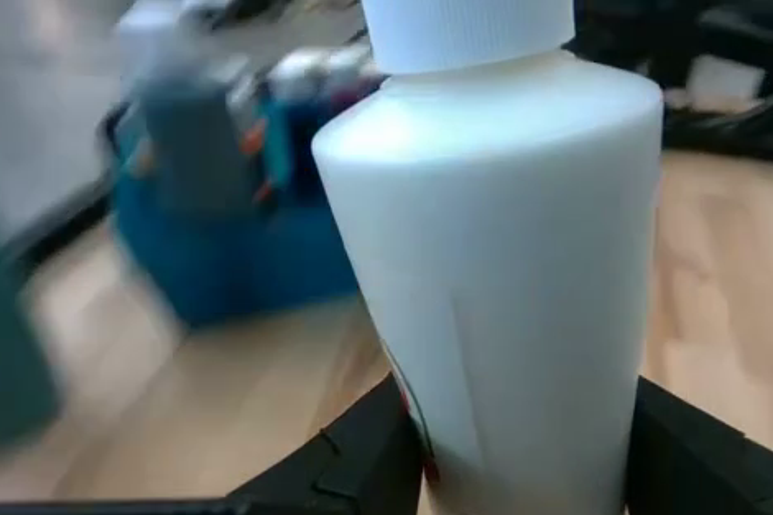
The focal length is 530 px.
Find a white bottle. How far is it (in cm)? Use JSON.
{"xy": [489, 163], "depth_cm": 5.8}
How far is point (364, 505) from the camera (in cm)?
6.3
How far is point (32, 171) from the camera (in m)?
2.070
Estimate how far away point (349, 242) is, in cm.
7.3
